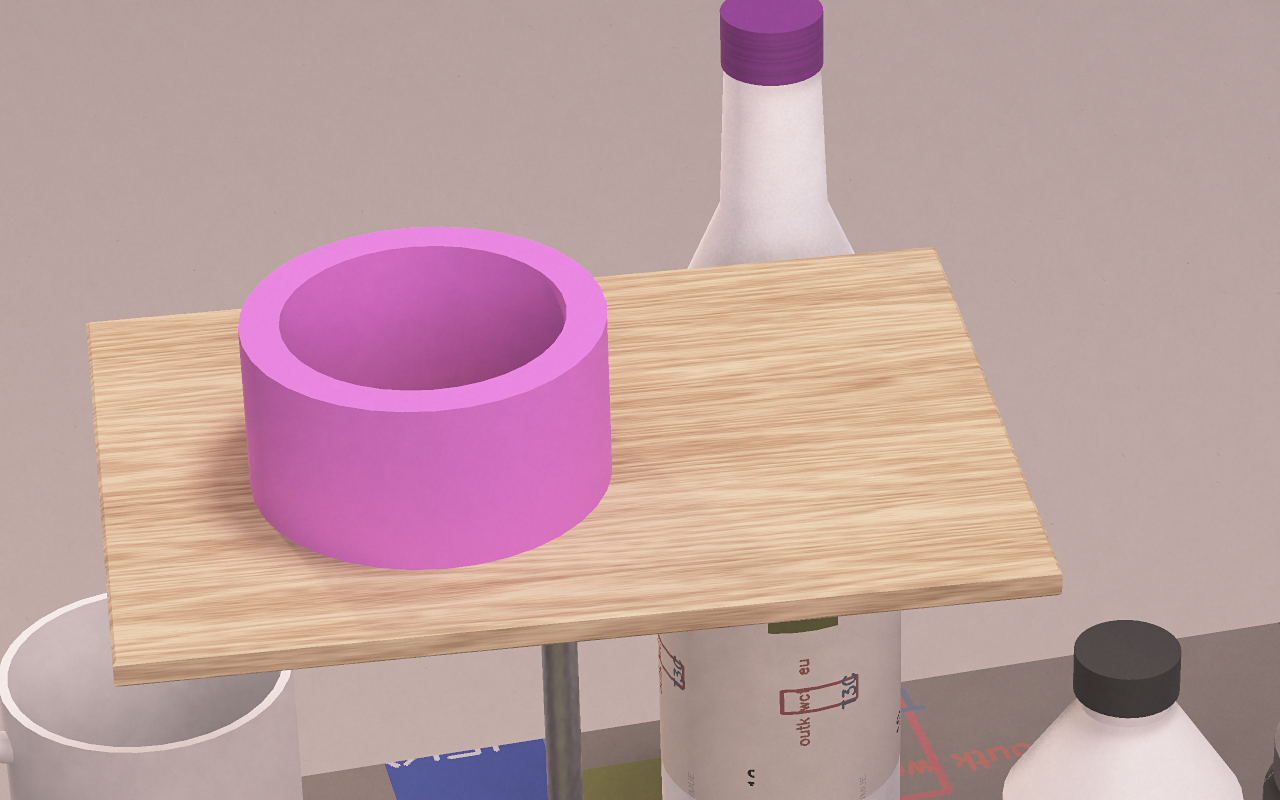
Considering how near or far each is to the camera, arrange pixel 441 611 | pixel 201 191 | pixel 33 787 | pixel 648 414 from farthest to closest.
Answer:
pixel 201 191 → pixel 33 787 → pixel 648 414 → pixel 441 611

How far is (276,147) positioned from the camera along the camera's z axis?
3.98 metres

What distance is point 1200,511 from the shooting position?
136.61 inches

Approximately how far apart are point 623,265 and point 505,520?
8.368 ft

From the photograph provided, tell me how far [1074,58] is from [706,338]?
276.7 cm

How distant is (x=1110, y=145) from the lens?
3950 mm

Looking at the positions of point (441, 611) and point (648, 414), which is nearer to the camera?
point (441, 611)

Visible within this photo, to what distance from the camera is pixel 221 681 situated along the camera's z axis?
1543 mm

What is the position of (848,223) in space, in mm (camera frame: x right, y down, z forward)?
(166, -141, 3848)

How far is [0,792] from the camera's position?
321.0 centimetres

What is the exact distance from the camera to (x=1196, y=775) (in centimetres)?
135.7

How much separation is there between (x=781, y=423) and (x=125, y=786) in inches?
10.58

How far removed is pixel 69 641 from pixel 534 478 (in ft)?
1.05

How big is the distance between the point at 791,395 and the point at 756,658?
0.542 feet

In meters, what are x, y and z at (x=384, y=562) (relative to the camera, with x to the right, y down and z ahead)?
(-0.066, 0.042, 1.254)

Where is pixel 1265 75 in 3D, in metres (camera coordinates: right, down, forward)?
(0.525, -0.272, 4.049)

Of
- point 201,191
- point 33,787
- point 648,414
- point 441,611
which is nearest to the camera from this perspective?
point 441,611

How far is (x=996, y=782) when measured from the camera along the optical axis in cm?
158.2

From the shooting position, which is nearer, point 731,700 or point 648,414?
point 648,414

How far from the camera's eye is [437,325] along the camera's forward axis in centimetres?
131.6

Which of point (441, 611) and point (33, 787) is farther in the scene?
point (33, 787)

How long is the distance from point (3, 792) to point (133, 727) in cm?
168.2

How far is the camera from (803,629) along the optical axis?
146.4 centimetres
